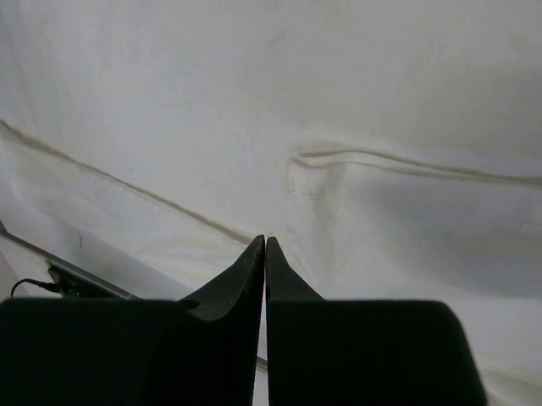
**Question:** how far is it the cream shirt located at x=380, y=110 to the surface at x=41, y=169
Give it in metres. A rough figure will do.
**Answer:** 0.41 metres.

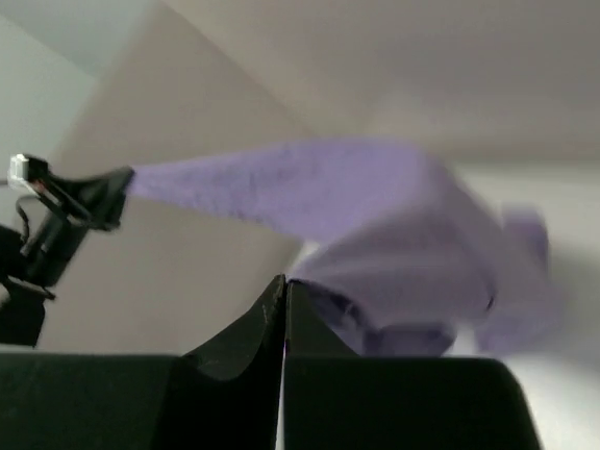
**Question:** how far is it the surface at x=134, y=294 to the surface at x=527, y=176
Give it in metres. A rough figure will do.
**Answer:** 0.77 metres.

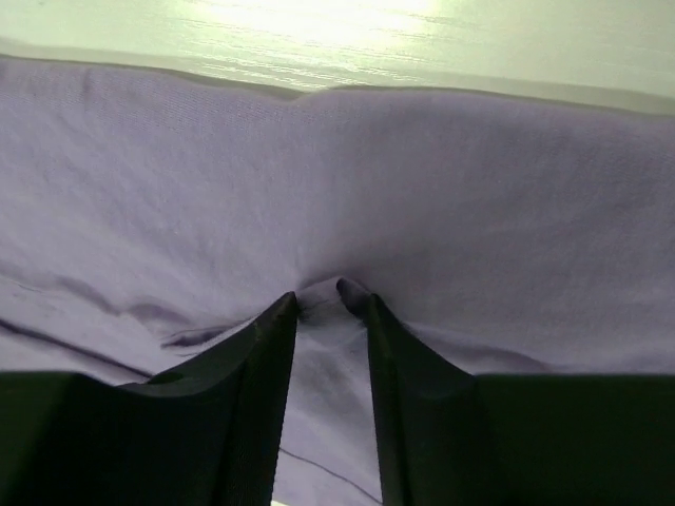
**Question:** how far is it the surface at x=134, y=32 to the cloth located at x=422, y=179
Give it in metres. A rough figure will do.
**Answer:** 0.10 metres.

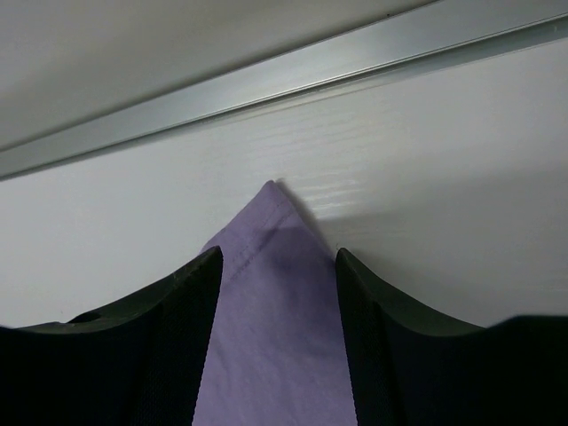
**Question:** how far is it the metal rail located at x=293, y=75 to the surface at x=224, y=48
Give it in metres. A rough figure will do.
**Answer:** 0.04 metres.

